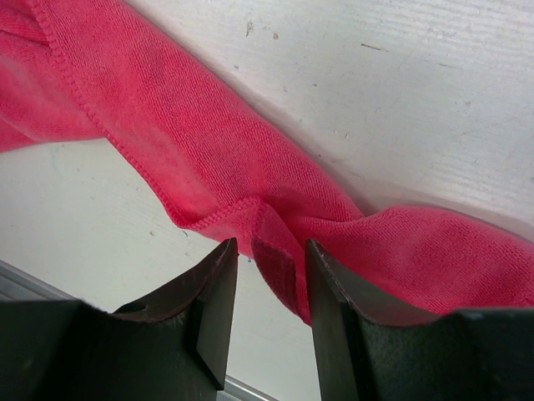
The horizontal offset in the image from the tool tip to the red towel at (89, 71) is 4 in left.
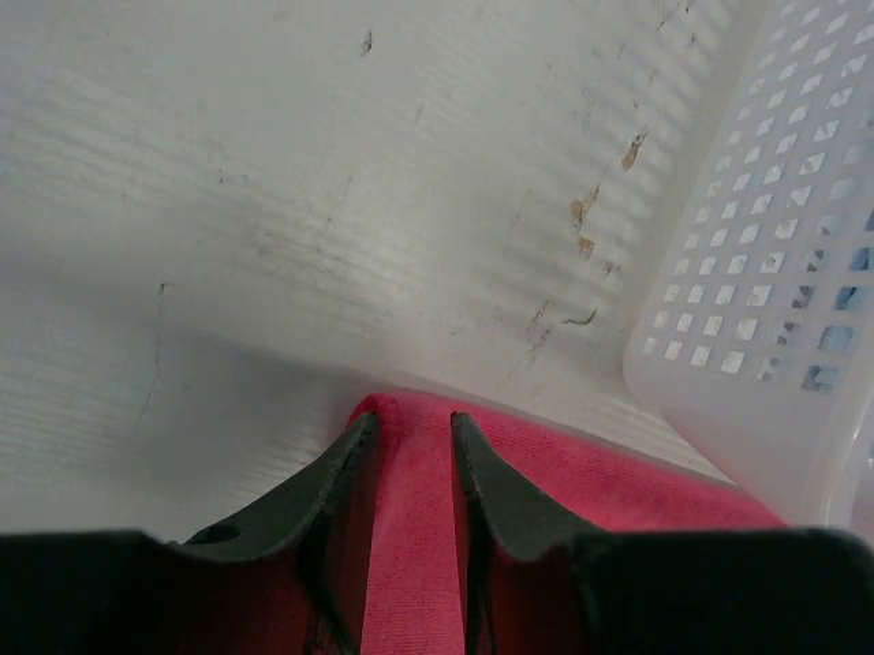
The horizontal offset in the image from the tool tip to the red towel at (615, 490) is 3 in right.
